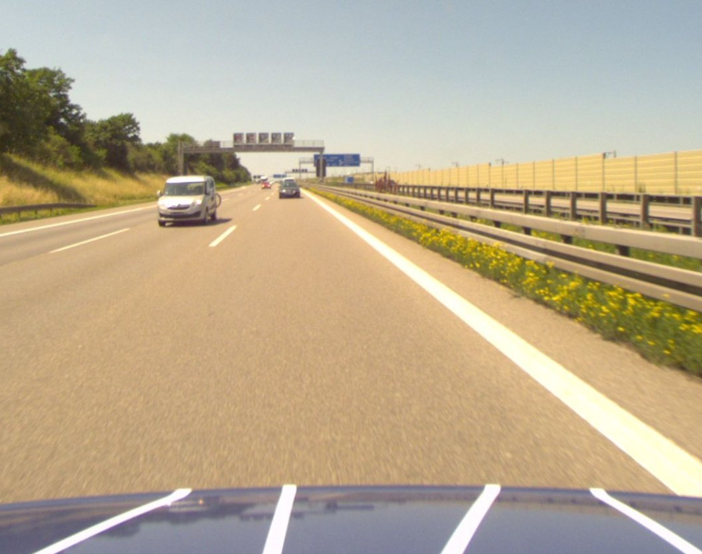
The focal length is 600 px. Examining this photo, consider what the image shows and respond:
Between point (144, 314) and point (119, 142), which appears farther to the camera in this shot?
point (119, 142)

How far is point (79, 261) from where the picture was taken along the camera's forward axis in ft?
41.7

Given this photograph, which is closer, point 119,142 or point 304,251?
point 304,251

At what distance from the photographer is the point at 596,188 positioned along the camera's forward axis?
56.9 metres

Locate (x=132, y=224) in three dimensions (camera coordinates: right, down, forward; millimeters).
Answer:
(-8861, -2081, 23215)

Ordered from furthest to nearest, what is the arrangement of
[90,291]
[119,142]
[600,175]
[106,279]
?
[119,142]
[600,175]
[106,279]
[90,291]

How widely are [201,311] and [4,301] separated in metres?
3.32

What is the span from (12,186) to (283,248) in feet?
100

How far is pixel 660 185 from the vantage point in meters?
47.6

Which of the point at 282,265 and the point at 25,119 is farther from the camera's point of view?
the point at 25,119

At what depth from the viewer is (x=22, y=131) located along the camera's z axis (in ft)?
144

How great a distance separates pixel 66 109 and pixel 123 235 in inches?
2025

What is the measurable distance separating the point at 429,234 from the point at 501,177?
70417mm

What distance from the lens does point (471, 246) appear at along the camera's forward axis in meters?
10.7

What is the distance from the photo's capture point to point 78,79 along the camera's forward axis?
61919 mm

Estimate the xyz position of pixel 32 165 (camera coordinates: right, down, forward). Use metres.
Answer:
(-26.63, -9.07, 46.52)

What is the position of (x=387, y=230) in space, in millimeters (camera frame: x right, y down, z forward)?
(923, -1397, 17576)

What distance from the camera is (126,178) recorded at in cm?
6814

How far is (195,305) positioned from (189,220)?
519 inches

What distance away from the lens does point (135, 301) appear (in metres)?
8.40

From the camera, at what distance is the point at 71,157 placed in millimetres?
55821

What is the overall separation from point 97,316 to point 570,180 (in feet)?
198

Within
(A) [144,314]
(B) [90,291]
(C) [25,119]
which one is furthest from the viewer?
(C) [25,119]
